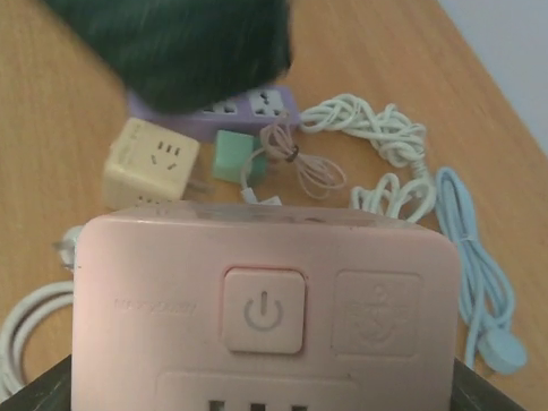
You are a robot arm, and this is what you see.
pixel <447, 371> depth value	3 inches
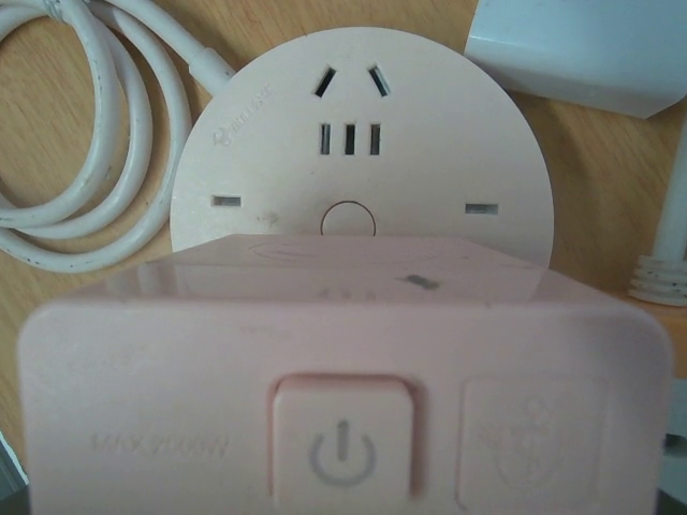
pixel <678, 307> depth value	4 inches
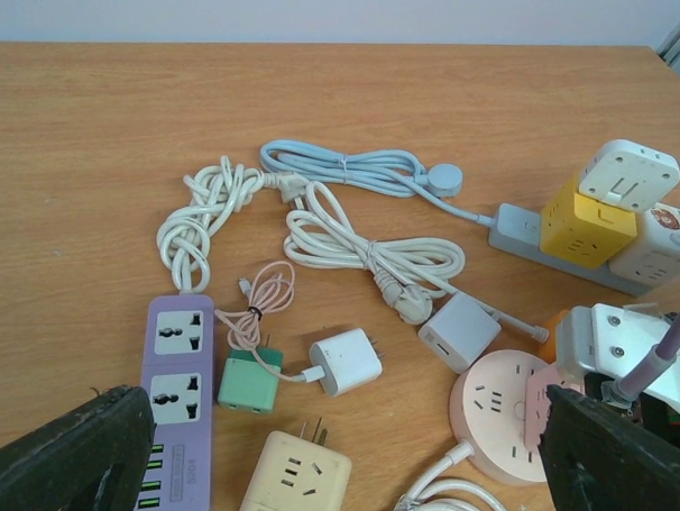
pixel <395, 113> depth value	22 inches
